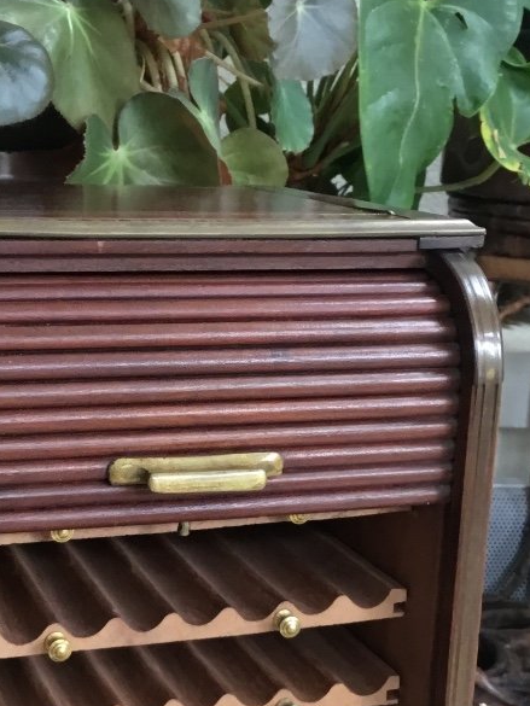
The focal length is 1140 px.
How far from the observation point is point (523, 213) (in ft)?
4.04

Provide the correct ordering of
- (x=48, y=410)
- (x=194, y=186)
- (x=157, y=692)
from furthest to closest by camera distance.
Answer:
(x=194, y=186)
(x=157, y=692)
(x=48, y=410)

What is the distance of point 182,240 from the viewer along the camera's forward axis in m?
0.58

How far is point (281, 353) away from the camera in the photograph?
1.97ft

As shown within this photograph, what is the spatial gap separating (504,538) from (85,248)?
1.46 meters

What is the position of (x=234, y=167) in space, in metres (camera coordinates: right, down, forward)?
(-0.03, -0.15, 0.95)

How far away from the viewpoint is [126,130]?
845 millimetres

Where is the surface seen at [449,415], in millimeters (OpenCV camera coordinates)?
(101, 35, 638)

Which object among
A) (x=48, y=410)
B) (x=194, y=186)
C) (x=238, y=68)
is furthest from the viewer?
(x=238, y=68)

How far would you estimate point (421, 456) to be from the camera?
0.64m

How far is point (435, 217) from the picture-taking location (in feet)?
2.15

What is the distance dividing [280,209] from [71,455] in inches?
8.3

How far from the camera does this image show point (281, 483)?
611 millimetres

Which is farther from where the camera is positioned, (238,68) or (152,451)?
(238,68)

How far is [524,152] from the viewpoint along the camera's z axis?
124cm

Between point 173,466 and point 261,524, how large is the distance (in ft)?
0.82

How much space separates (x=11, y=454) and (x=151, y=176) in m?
0.35

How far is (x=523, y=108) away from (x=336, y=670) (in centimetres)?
61

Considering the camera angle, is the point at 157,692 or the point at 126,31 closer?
the point at 157,692

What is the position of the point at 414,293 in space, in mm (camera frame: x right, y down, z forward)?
(81, -31, 635)

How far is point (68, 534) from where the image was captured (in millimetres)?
576

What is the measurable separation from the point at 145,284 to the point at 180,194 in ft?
0.64

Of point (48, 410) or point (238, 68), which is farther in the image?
point (238, 68)
